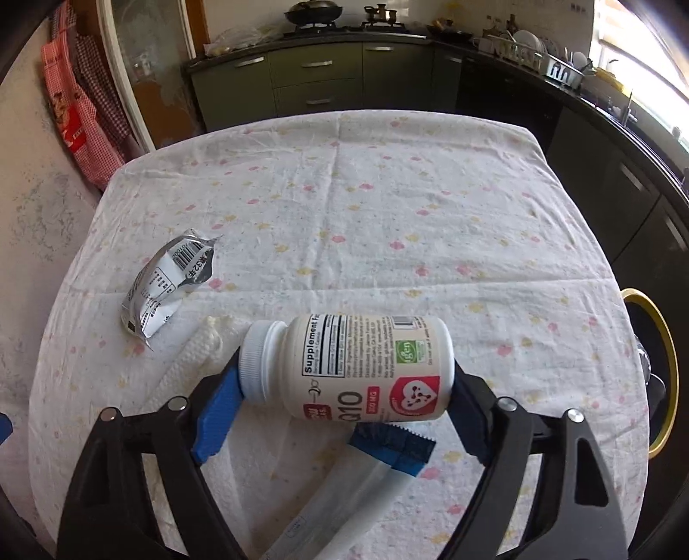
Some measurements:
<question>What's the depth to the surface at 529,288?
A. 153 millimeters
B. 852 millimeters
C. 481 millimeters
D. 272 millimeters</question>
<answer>A</answer>
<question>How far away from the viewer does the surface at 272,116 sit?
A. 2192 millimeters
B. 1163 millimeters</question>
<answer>B</answer>
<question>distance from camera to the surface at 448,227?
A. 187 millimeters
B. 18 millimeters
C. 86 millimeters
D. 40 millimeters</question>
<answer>A</answer>
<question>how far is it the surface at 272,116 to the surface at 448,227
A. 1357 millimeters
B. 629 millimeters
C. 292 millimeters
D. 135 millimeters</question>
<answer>A</answer>
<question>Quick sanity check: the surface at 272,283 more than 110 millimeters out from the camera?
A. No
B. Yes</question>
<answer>B</answer>
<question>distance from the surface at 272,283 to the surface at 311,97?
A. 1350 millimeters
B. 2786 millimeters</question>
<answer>A</answer>
